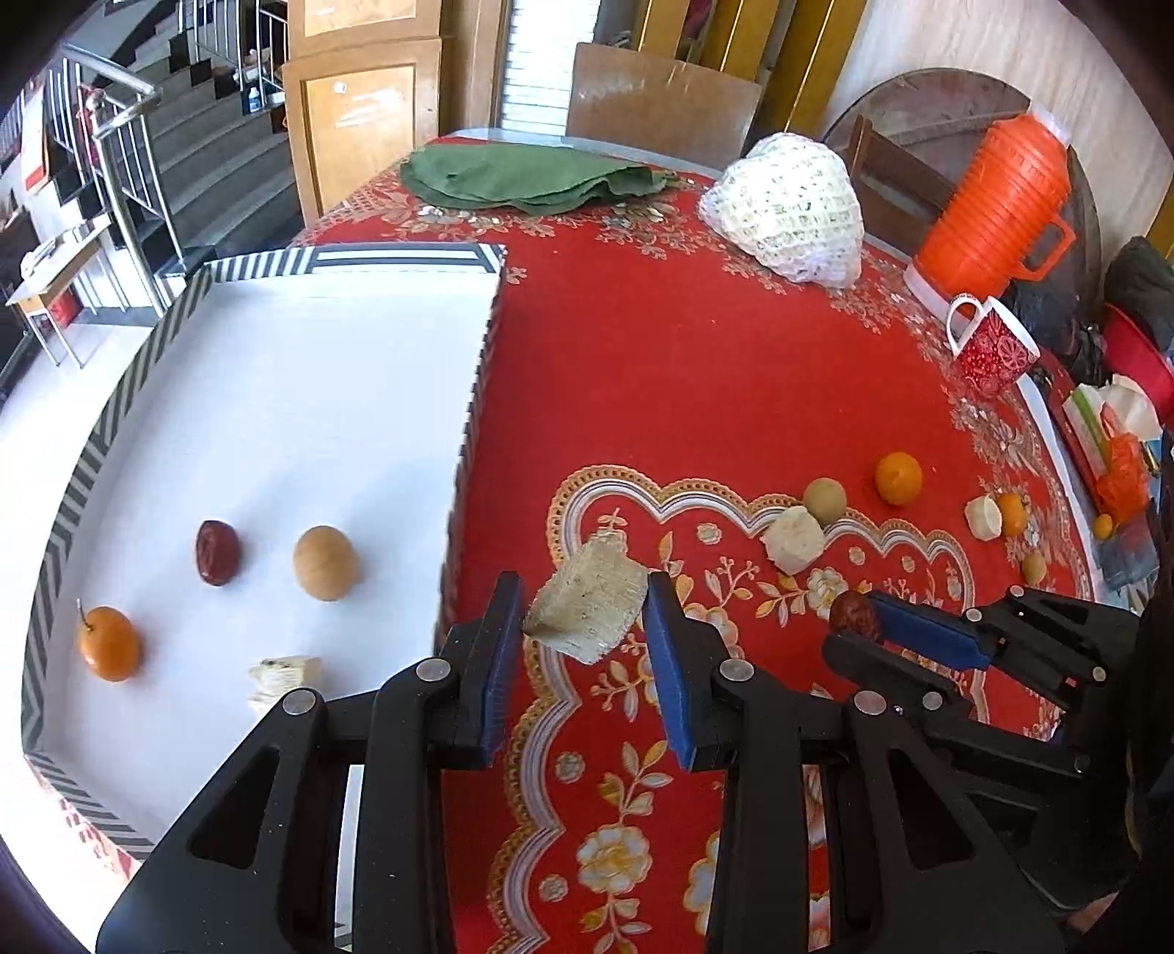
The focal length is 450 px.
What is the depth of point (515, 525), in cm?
18.9
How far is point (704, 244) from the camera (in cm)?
35.0
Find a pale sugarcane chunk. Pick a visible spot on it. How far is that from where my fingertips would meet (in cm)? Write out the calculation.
Where the fingertips would meet: pixel (581, 597), depth: about 13.1 cm
Pale sugarcane chunk: pixel (591, 613), depth: about 10.7 cm
Ahead = object depth - fingertip depth = 10.7 - 13.1 = -2.4 cm
Right of the fingertips: about 0.2 cm
Down from the fingertips: about -0.2 cm
Distance = sqrt(ahead^2 + right^2 + down^2) = sqrt((-2.4)^2 + 0.2^2 + (-0.2)^2) = 2.4 cm
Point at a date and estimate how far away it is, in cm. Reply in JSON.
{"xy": [217, 551], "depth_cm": 13.9}
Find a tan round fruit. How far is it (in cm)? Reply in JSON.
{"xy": [324, 563], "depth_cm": 14.3}
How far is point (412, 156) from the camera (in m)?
0.360
